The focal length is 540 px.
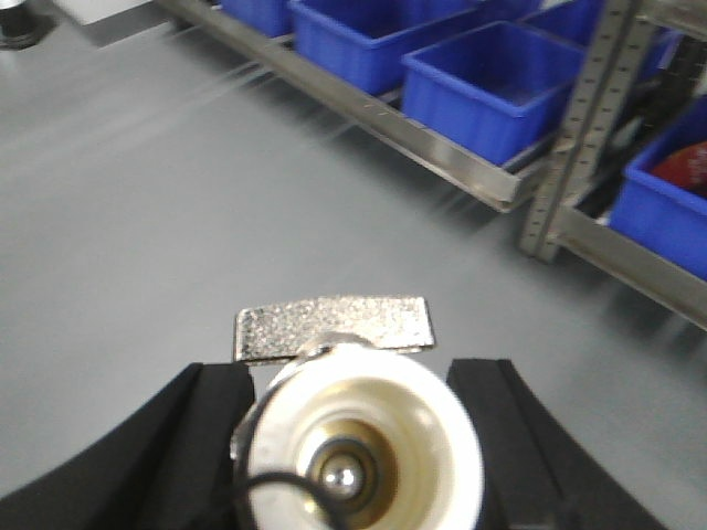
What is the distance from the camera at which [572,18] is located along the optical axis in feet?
5.62

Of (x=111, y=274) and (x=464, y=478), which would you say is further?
(x=111, y=274)

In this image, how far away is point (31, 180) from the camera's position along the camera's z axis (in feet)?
5.81

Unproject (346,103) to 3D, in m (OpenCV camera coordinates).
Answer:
(0.019, -0.388, 1.541)

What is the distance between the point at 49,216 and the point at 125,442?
1786mm

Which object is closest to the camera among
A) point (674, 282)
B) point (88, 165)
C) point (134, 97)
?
point (674, 282)

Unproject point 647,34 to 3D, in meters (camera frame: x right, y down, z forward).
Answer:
(0.572, -0.381, 1.015)

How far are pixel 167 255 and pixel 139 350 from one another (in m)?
0.30

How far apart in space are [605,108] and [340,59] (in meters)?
0.70

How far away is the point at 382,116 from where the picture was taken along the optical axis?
1458 mm

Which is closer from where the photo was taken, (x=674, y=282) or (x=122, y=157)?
(x=674, y=282)

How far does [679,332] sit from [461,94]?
825mm

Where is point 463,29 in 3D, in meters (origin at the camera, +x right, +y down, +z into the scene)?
(0.362, -0.618, 1.601)

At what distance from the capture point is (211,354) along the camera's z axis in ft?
4.44

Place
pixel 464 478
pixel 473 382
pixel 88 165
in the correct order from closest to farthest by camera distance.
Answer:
1. pixel 464 478
2. pixel 473 382
3. pixel 88 165

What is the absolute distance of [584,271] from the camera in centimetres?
151.2

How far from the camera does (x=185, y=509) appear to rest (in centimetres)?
8.6

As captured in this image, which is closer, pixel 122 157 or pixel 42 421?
pixel 42 421

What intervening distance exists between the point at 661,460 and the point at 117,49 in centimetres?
234.3

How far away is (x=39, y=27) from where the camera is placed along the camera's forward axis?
7.848 ft

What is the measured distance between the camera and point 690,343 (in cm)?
136.4

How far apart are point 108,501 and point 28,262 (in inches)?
66.90

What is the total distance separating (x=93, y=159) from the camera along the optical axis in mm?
1834
